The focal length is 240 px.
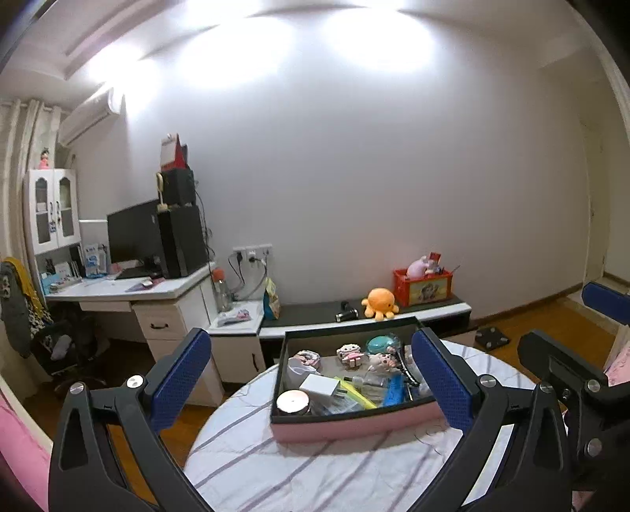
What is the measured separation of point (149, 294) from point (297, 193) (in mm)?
959

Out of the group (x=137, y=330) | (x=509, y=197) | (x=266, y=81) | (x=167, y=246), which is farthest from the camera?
(x=137, y=330)

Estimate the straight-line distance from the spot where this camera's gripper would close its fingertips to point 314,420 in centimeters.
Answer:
21.2

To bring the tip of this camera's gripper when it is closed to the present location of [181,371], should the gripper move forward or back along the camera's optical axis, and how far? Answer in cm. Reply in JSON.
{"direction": "back", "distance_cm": 4.9}

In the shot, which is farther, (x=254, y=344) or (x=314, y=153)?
(x=314, y=153)

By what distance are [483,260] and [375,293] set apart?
3.162 ft

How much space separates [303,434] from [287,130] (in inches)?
56.23

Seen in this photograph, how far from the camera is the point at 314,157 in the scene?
51.98 inches

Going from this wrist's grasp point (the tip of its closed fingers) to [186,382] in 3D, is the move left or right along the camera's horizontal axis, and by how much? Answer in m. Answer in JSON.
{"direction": "left", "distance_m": 0.052}

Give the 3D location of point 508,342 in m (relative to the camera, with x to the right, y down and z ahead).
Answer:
(1.427, 0.592, 1.216)

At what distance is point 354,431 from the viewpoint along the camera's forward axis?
26.1cm

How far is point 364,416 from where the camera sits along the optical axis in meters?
0.26

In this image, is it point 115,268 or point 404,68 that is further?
point 115,268

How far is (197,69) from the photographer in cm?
117.2

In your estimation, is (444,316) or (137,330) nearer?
(444,316)

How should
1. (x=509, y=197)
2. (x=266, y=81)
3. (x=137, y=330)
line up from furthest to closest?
(x=137, y=330) > (x=509, y=197) > (x=266, y=81)

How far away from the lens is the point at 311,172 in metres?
1.34

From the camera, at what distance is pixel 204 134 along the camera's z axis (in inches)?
50.63

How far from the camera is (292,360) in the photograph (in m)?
0.38

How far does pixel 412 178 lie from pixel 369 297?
76.8cm

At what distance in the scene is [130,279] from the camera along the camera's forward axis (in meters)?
1.22

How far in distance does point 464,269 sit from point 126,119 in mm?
2766

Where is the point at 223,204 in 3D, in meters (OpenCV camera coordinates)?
(-0.515, -0.330, 1.384)

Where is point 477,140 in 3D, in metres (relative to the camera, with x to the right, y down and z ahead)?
(1.189, -0.837, 1.252)

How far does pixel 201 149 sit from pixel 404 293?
4.922 feet

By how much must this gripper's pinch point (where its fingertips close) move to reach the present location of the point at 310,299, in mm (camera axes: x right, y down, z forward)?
(13, 220, 1375)

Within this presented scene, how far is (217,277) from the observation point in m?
1.34
